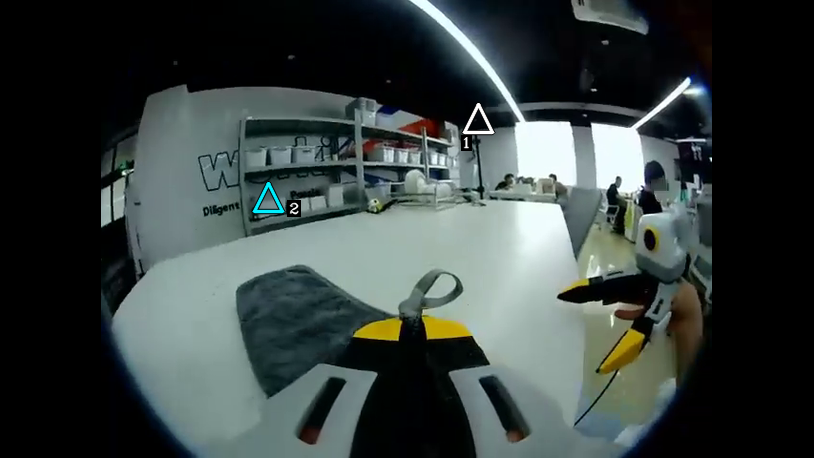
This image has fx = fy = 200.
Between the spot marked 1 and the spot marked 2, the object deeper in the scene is the spot marked 1.
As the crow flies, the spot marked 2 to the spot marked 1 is 588 cm.
